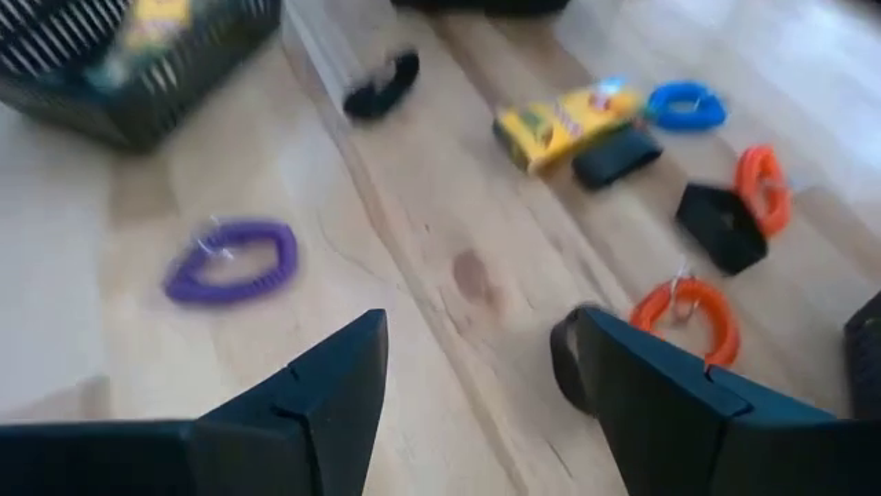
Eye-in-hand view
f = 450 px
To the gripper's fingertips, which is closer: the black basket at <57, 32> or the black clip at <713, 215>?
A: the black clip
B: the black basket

A

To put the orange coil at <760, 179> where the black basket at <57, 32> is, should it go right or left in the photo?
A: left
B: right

A

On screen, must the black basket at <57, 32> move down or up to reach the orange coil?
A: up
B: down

B

